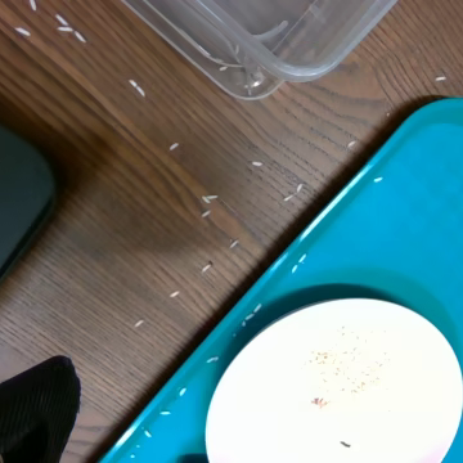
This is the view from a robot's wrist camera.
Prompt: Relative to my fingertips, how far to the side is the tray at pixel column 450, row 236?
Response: Right: 12.2 centimeters

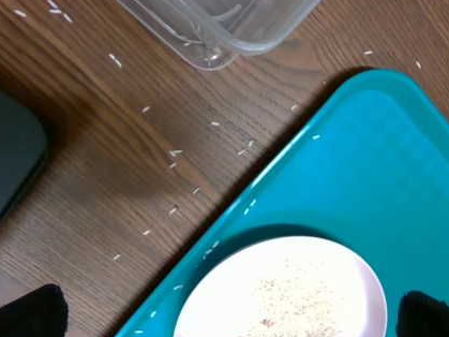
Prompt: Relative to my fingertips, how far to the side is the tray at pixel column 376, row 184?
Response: Right: 12.2 centimeters

